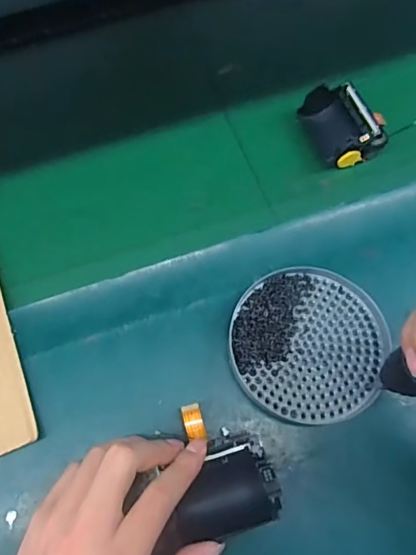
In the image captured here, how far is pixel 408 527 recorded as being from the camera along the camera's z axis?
336 millimetres

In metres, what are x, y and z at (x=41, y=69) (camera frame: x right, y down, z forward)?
(-0.175, -0.218, 0.481)

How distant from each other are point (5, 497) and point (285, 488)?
0.20 meters

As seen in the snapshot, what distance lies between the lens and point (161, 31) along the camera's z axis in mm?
510

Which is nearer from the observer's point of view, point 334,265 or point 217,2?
point 334,265

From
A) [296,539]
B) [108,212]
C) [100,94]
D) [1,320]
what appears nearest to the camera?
[296,539]

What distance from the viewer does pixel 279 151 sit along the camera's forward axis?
445 mm

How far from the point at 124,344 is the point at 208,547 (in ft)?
0.49

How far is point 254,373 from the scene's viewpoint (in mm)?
352

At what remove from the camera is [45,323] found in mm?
367

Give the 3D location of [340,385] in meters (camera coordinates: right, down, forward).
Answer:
(0.094, 0.078, 0.353)

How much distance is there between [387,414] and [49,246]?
0.30 meters

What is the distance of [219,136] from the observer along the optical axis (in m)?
0.45

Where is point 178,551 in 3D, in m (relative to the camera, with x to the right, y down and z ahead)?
(-0.019, 0.170, 0.293)

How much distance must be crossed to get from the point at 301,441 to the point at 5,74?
0.45 m

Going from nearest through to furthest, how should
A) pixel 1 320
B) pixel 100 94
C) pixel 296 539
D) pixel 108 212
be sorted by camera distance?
pixel 296 539 < pixel 1 320 < pixel 108 212 < pixel 100 94

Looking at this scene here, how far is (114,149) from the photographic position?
457 mm

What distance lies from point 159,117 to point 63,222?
14.6 cm

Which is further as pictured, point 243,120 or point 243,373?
point 243,120

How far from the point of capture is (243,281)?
1.267 feet

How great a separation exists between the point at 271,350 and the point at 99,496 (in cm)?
15.9

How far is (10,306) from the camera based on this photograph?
1.221 feet
